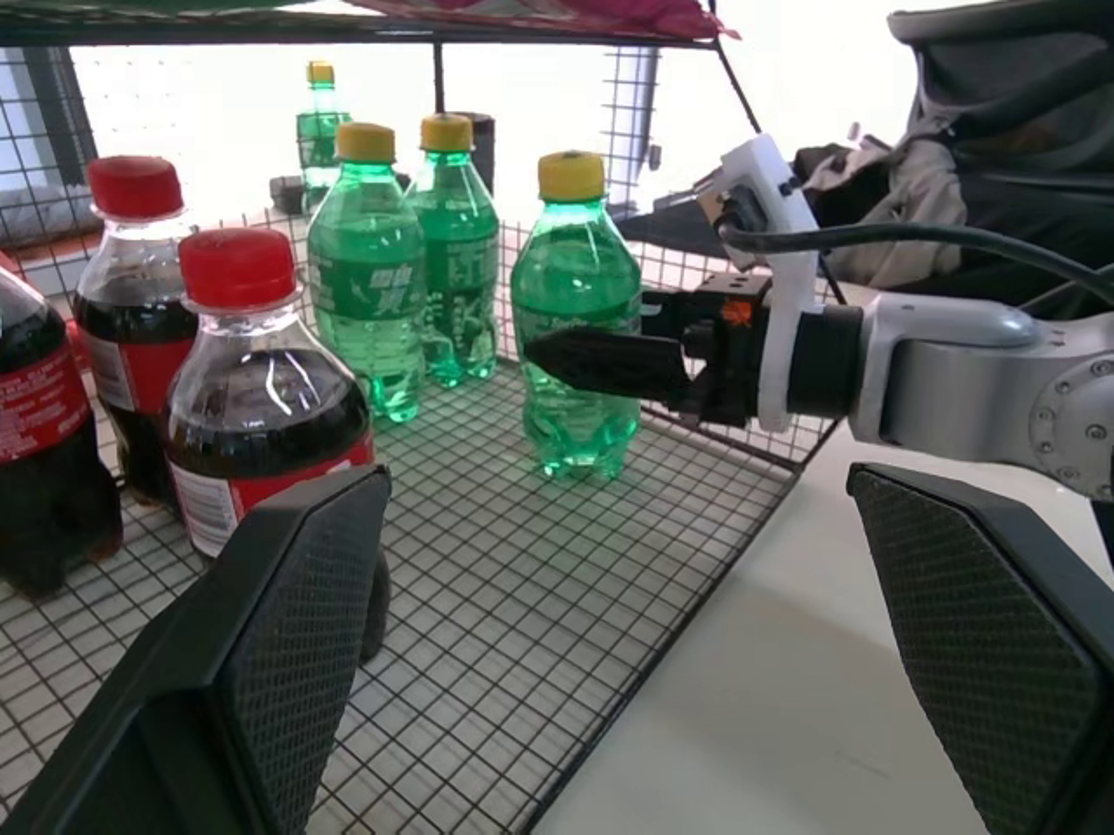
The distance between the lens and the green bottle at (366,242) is 335 millimeters.
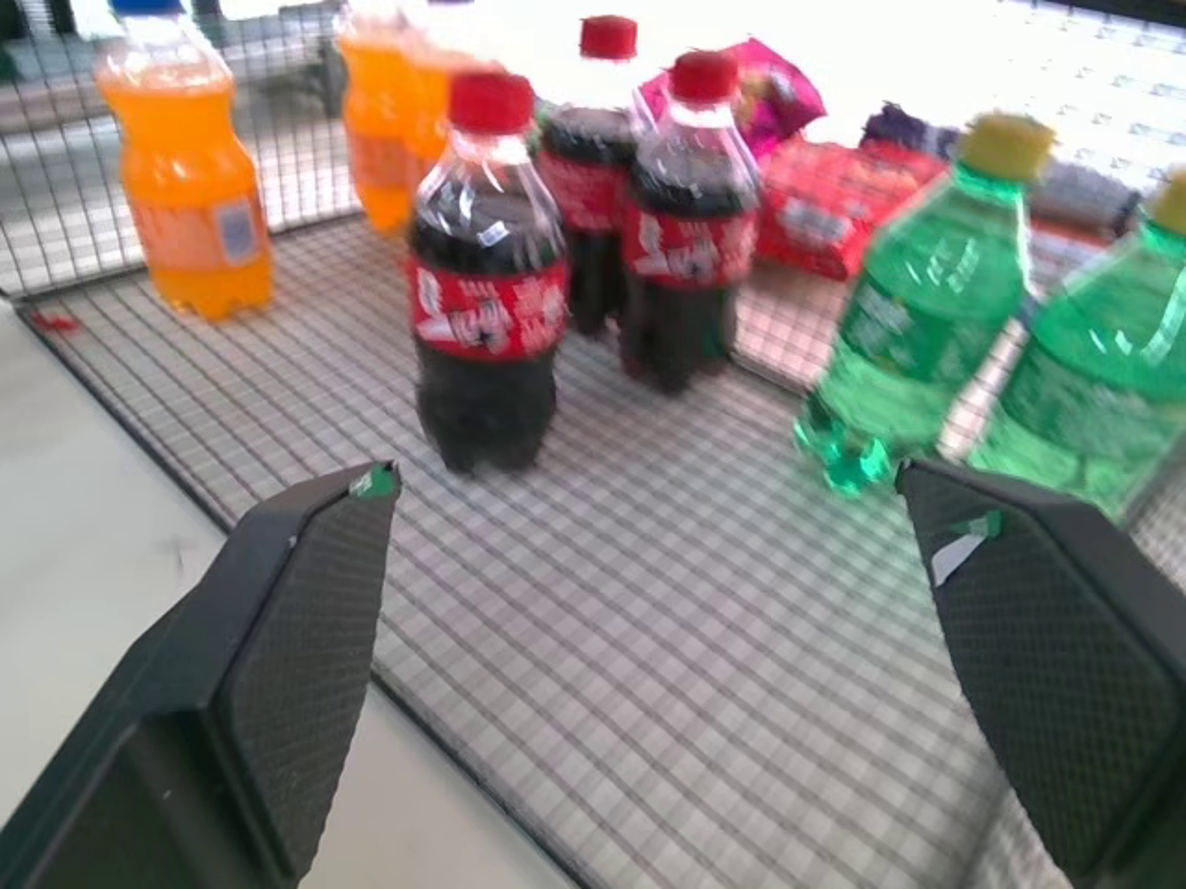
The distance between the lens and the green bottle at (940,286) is 268 millimeters.
